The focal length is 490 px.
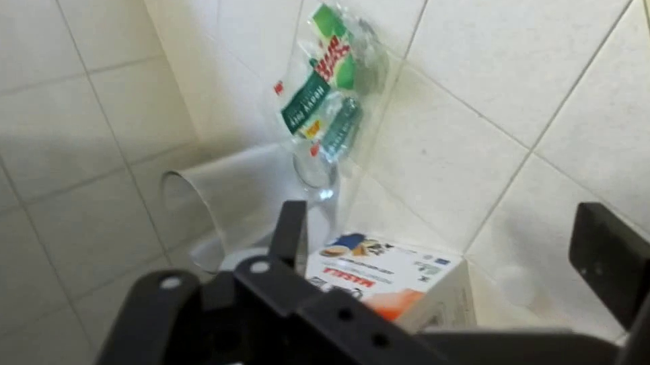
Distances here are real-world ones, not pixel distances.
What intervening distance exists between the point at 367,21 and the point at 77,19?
14.49 inches

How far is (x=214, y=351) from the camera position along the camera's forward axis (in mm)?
117

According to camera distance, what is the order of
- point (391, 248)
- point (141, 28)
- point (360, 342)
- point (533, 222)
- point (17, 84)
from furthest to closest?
point (141, 28) > point (17, 84) > point (391, 248) > point (533, 222) > point (360, 342)

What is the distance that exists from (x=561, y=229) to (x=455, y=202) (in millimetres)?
77

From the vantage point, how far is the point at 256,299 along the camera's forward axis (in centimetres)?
10.6

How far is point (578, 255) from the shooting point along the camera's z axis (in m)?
0.153

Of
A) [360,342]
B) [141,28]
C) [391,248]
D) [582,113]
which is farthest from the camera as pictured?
[141,28]

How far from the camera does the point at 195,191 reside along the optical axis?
0.394 meters

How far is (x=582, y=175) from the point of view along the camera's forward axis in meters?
0.283

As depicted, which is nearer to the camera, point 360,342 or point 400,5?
point 360,342

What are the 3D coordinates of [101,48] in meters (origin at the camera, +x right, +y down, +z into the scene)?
(-0.252, -0.152, 0.562)

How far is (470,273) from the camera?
379 mm

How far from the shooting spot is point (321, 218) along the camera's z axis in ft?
1.610

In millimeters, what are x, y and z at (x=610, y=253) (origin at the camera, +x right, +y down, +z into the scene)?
(79, 19, 134)

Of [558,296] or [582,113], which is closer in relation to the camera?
[582,113]

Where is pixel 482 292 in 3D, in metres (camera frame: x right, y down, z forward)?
(0.121, 0.084, 0.378)

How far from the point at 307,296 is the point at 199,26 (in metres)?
0.481

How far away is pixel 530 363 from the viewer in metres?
0.088

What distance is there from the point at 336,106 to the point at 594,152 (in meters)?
0.194

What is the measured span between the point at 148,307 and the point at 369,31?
296mm

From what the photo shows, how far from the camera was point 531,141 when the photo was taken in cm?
29.7

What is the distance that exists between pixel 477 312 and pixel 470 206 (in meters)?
0.096

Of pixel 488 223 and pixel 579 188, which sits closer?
pixel 579 188
